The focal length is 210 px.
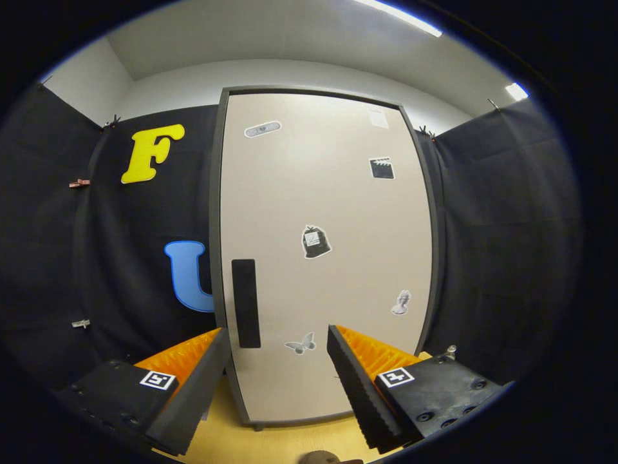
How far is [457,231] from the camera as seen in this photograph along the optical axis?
99.1 centimetres

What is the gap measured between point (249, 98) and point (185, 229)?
59.2cm

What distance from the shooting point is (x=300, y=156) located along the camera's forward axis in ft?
1.056

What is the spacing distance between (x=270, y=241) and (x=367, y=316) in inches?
8.65

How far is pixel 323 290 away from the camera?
31.4 cm

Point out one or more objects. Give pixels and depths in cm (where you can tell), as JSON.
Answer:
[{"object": "dark vertical handle", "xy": [246, 303], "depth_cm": 28.6}, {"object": "butterfly sticker", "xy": [302, 346], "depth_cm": 30.1}, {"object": "cabinet door", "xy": [338, 212], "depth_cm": 32.7}, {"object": "shoe cabinet", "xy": [326, 258], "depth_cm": 31.8}, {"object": "light wooden bench", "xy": [274, 441]}]

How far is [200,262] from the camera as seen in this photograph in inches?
27.36

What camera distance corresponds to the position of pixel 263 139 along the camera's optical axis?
12.28 inches

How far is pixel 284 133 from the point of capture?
32.0cm

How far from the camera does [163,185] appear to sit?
2.227 ft

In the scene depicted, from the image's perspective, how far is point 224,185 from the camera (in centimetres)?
29.4

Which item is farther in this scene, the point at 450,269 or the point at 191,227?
the point at 450,269

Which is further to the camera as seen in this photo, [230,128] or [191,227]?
[191,227]

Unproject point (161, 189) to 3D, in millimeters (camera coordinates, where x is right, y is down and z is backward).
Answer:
(-575, -206, -676)

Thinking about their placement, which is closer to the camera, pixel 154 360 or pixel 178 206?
pixel 154 360

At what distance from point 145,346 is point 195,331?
26.7 cm

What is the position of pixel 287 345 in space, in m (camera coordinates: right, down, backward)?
(-0.029, 0.210, -0.296)

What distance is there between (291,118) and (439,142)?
1.280 meters
